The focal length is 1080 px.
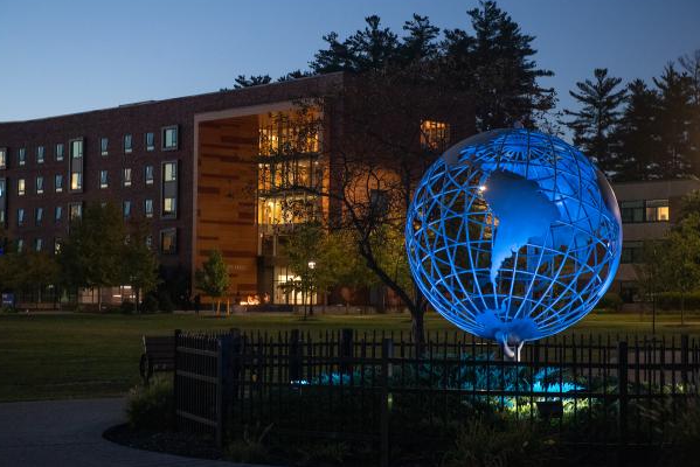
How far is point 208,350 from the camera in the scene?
12.9m

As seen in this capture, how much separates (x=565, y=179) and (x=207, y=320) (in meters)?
47.9

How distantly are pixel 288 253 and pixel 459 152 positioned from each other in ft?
202

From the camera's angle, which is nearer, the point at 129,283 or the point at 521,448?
the point at 521,448

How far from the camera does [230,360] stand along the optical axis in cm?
1262

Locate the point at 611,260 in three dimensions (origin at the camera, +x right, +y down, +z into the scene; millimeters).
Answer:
(3465, 363, 14361)

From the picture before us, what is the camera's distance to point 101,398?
1820 cm

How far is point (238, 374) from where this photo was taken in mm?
12753

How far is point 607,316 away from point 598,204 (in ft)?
187

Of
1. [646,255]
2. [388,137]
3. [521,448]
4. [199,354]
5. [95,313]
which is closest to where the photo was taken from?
[521,448]

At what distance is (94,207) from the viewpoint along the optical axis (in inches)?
3097

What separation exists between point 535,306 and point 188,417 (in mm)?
4544

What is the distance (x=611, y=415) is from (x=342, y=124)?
15945mm

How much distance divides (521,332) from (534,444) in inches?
125

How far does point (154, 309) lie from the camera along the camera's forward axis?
78.6 metres

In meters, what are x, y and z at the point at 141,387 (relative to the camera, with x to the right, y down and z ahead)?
(-2.87, 2.12, 14.93)

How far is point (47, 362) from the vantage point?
1094 inches

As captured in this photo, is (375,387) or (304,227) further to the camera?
(304,227)

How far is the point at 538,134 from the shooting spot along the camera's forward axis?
14285mm

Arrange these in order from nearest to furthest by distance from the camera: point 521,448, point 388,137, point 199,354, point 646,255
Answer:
point 521,448
point 199,354
point 388,137
point 646,255

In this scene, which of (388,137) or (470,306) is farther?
(388,137)

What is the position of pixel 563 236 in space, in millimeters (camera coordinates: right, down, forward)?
(2750, 37, 13951)

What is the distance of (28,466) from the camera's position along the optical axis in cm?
1131
